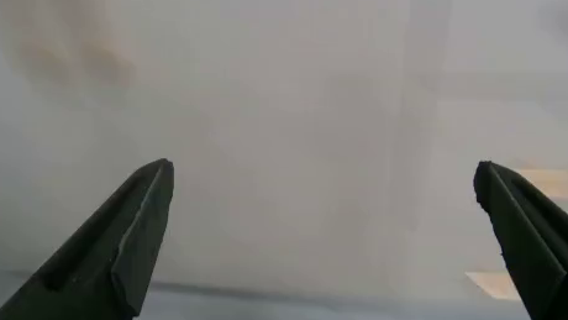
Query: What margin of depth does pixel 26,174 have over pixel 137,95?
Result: 107 millimeters
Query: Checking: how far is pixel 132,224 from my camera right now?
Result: 95 millimeters
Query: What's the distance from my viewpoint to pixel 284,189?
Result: 595 millimeters
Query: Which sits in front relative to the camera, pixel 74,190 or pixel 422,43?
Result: Pixel 422,43
